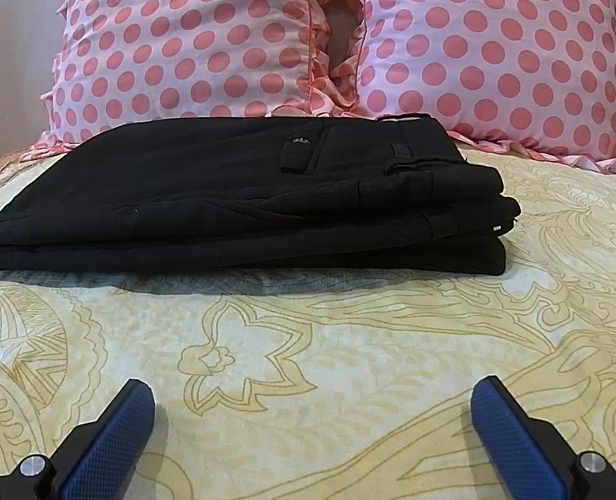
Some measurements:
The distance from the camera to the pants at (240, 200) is 16.0 centimeters.
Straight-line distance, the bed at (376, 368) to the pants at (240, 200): 8.8 centimeters.
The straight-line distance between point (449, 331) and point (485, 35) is 37.8 centimeters.
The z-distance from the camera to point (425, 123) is 30.2 centimeters.
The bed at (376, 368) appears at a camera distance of 12.3 centimeters.
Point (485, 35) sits 34.8 centimeters from the camera.
